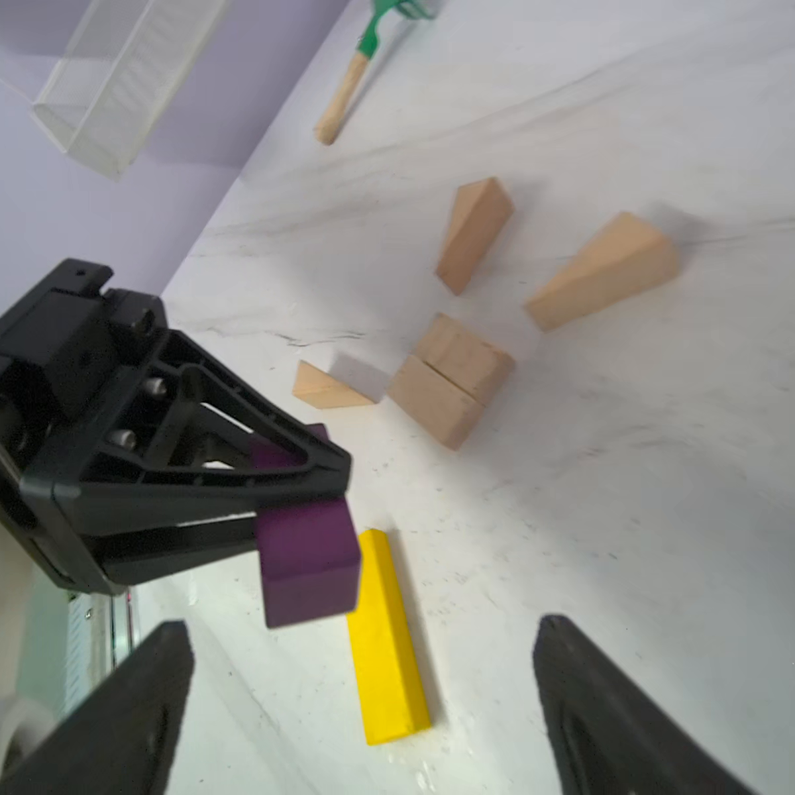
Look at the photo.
For the tool tip to get to the yellow bar near x=393, y=702, move it 1.6 cm to the right, 13.0 cm down and 6.5 cm forward.
